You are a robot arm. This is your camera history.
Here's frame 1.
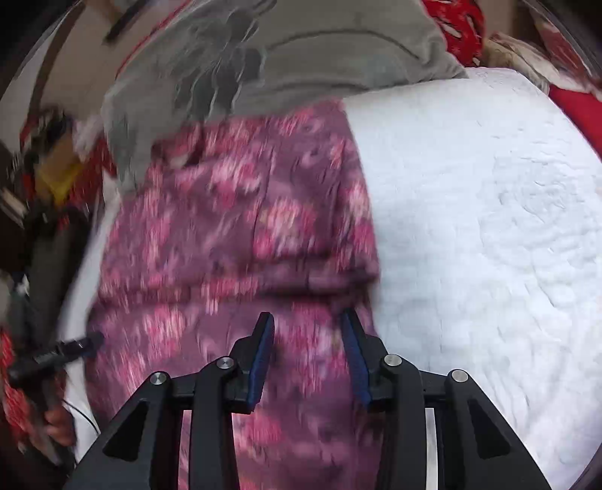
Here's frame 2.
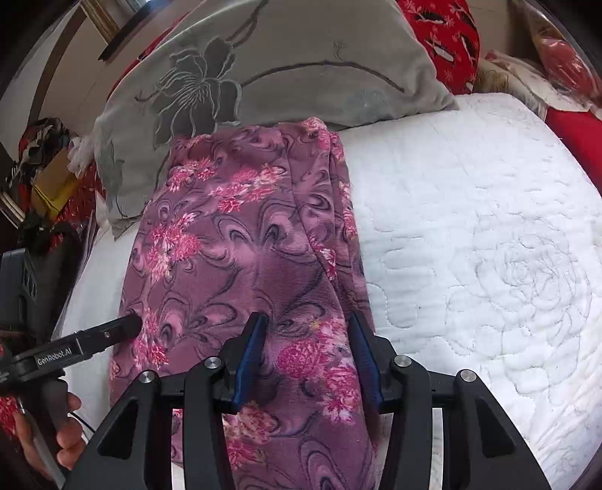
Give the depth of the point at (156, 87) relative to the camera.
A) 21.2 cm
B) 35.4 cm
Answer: A) 21.2 cm
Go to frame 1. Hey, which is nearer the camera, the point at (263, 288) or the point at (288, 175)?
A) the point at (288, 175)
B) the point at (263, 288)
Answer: B) the point at (263, 288)
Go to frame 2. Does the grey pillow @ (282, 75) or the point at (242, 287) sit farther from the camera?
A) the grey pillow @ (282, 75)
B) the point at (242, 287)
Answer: A) the grey pillow @ (282, 75)
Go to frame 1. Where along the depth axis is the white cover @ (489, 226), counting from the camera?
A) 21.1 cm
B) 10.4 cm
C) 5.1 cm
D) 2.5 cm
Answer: B) 10.4 cm
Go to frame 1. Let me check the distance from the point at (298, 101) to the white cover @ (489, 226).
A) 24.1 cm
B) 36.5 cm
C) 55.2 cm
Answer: A) 24.1 cm
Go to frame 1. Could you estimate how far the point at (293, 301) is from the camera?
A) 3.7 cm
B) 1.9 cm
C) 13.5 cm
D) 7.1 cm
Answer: C) 13.5 cm
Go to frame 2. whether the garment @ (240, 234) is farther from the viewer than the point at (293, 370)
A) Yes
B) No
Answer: A) Yes
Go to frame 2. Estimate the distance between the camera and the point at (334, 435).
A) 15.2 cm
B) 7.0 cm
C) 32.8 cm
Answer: B) 7.0 cm
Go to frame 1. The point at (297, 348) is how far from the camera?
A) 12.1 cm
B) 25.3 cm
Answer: A) 12.1 cm
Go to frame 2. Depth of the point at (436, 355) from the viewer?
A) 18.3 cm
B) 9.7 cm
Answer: B) 9.7 cm
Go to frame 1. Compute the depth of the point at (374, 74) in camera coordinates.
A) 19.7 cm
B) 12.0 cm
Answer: A) 19.7 cm
